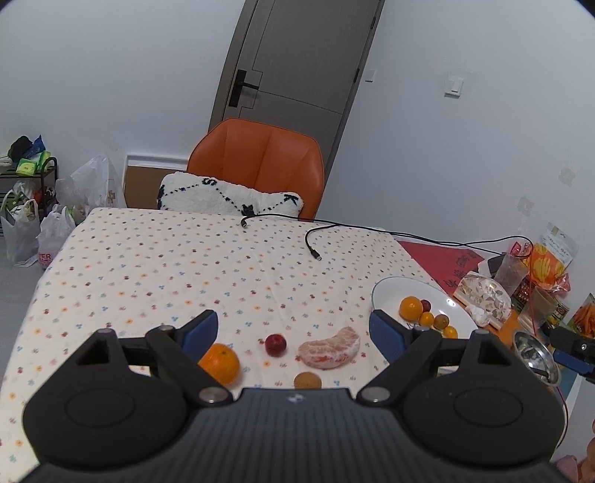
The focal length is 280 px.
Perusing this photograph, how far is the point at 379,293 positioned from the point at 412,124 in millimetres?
1175

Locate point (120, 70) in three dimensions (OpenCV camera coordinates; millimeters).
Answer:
(-1010, -1028, 1106)

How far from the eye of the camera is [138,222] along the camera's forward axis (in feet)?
1.46

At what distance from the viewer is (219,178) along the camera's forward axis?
3.066 ft

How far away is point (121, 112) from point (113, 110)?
0.05 metres

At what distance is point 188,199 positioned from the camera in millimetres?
806

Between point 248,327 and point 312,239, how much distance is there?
0.961ft

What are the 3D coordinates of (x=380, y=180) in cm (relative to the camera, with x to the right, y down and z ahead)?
(47.0, -37.4, 145.1)

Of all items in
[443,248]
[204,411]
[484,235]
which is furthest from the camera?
[484,235]

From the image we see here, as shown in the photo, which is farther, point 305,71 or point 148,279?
point 305,71

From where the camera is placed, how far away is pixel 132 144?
4.554 ft

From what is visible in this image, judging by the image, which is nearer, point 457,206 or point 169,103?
point 457,206

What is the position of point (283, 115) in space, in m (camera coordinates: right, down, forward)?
(-0.077, -0.848, 1.622)

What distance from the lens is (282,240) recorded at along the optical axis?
21.03 inches

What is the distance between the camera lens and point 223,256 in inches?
16.99

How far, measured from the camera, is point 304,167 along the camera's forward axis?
3.044 ft

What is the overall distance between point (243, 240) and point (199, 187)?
1.427ft

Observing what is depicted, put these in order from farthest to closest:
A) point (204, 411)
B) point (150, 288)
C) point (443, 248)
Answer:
point (443, 248) → point (150, 288) → point (204, 411)

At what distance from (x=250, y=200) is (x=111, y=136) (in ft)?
3.86

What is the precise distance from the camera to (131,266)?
0.34m

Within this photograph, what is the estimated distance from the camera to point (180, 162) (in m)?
1.55

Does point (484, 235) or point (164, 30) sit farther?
point (164, 30)

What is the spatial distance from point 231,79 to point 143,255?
1.44 meters
